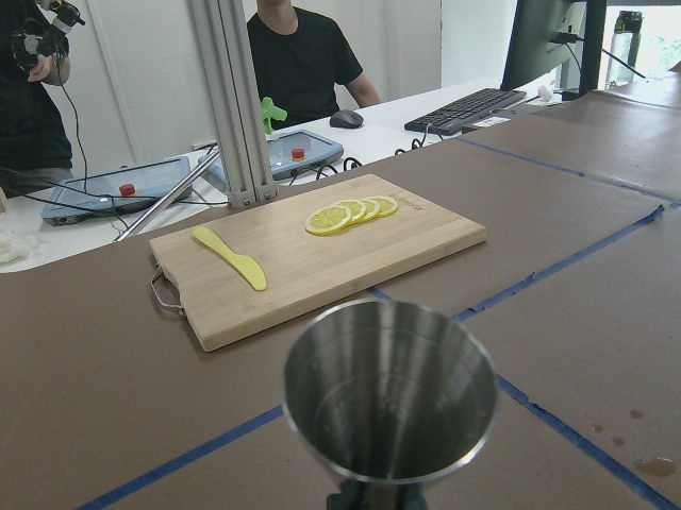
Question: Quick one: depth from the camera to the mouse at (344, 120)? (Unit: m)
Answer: 1.401m.

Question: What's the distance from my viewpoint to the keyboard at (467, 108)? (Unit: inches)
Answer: 54.6in.

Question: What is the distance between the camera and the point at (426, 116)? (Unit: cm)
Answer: 136.6cm.

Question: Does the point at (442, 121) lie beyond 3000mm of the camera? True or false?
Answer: False.

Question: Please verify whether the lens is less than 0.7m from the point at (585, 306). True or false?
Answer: True.

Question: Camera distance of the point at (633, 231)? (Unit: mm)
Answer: 549mm.

